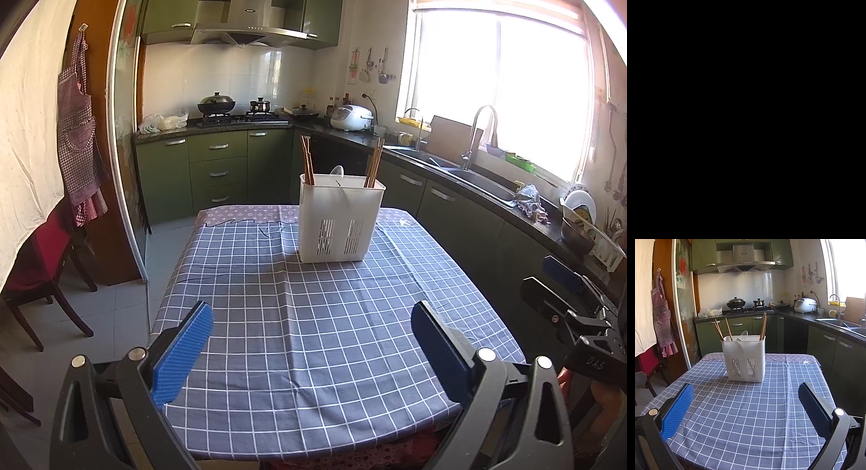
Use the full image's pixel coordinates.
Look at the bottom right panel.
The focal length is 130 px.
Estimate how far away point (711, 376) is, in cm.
51.4
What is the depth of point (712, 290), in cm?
217.7
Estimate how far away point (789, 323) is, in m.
1.54
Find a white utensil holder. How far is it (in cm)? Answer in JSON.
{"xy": [744, 357], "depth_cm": 42.4}
